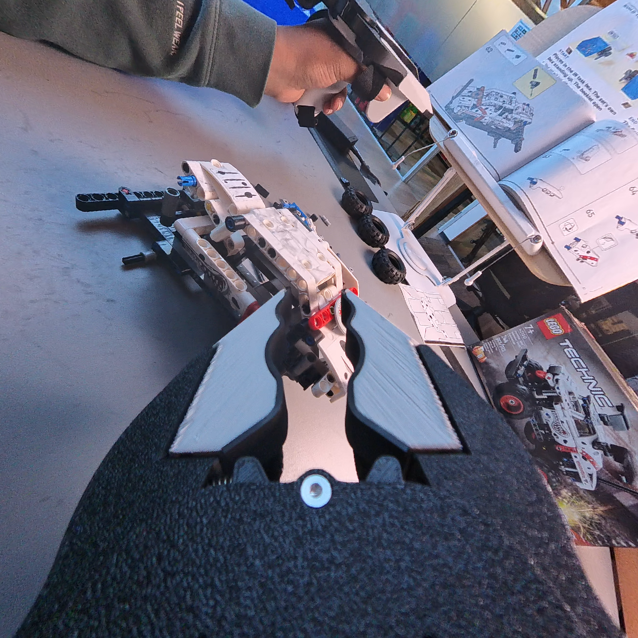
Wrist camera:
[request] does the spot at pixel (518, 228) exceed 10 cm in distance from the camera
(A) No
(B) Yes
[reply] (B) Yes
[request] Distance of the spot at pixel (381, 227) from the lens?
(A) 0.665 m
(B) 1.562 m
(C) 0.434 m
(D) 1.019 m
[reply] (C) 0.434 m
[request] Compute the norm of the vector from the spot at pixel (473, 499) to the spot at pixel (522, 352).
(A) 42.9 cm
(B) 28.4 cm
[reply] (A) 42.9 cm
